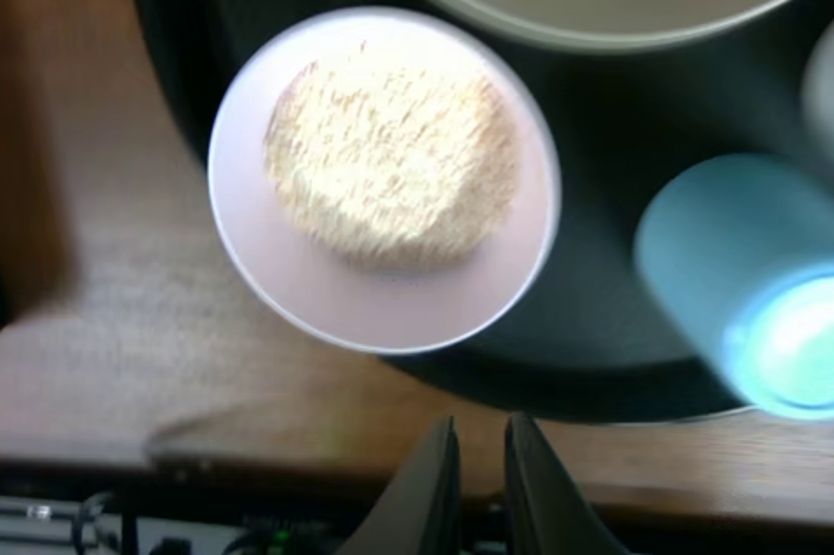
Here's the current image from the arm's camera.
Seen in the photo, is the light blue cup positioned left or right of the small pink bowl located at 378,312? Answer: Right.
Is the small pink bowl located at 378,312 narrow enough for fingers limited to a 7 inches opening? Answer: Yes.
